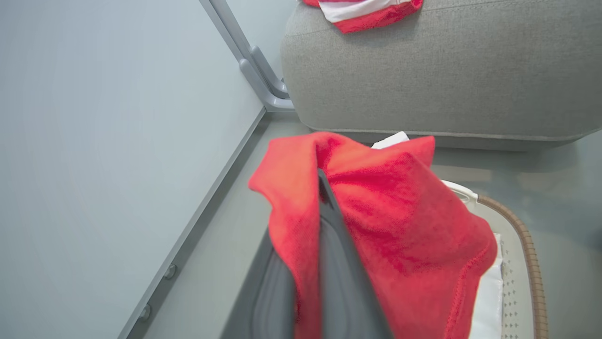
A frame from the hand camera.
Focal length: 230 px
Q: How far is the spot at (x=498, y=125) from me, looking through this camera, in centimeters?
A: 34.1 cm.
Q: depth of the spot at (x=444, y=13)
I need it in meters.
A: 0.284 m.
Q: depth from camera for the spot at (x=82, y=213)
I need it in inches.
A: 14.3 in.
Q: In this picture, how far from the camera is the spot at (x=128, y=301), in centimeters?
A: 43.7 cm.
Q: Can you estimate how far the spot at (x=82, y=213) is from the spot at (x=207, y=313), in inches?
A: 12.0 in.
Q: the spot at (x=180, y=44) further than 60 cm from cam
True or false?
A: False.
